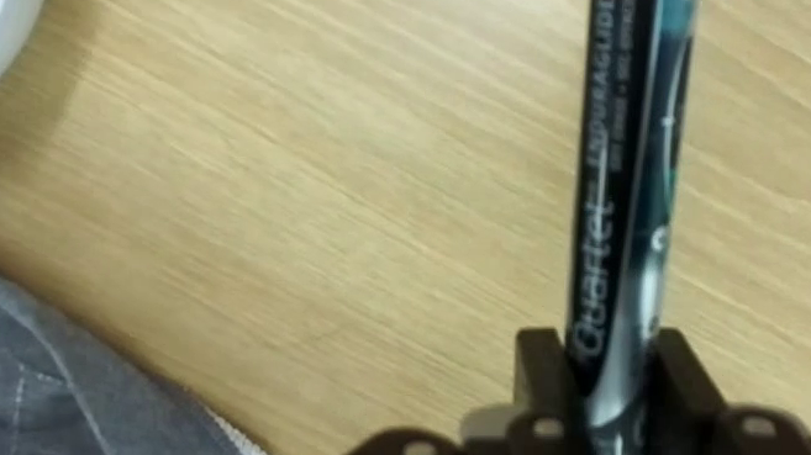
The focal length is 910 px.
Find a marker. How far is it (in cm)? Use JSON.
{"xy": [630, 127], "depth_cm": 13.3}
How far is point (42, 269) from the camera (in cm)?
33.6
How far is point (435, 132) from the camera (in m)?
0.312
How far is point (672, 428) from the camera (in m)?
0.141
